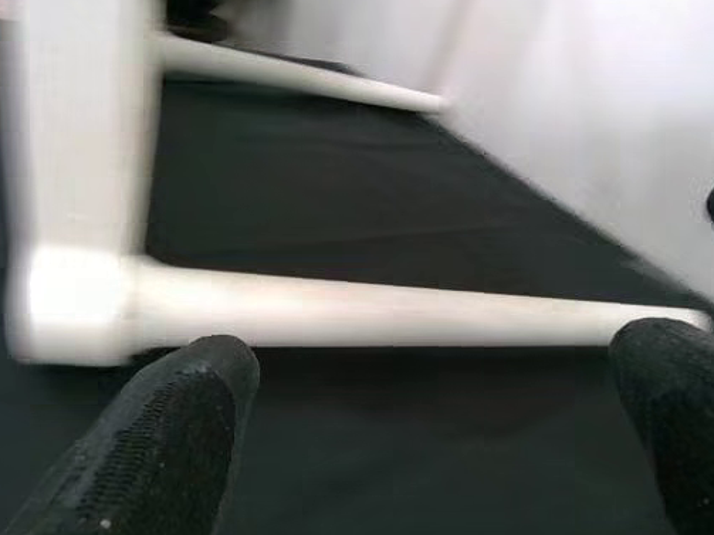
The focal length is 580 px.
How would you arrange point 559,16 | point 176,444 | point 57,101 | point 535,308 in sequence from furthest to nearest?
point 559,16
point 535,308
point 57,101
point 176,444

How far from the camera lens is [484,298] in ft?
0.971

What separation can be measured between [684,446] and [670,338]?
0.060ft

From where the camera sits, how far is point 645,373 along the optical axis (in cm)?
8.5

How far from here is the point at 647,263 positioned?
0.572 metres

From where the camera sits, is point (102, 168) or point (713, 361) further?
point (102, 168)

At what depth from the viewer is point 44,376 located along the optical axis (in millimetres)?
239

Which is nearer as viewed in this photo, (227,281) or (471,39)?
(227,281)

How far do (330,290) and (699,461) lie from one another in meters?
0.204

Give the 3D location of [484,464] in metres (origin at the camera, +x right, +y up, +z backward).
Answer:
(0.060, -0.093, -0.264)

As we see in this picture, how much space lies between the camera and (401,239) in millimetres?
463

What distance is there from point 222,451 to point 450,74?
0.771 meters

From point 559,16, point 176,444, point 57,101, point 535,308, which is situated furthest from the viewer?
point 559,16

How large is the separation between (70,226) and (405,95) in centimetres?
61.7

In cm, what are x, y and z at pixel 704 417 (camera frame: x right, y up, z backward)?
(4.4, -1.9, -6.9)

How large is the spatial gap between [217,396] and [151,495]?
0.021 meters

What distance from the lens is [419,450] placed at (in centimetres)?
26.1

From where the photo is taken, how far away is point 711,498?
0.067 metres

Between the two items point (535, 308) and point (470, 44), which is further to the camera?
point (470, 44)

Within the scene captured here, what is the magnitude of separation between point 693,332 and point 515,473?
0.662 ft

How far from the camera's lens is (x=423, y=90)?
820 millimetres

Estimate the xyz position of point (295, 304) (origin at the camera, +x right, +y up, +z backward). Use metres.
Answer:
(-0.027, -0.017, -0.260)

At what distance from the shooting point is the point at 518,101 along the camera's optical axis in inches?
27.92
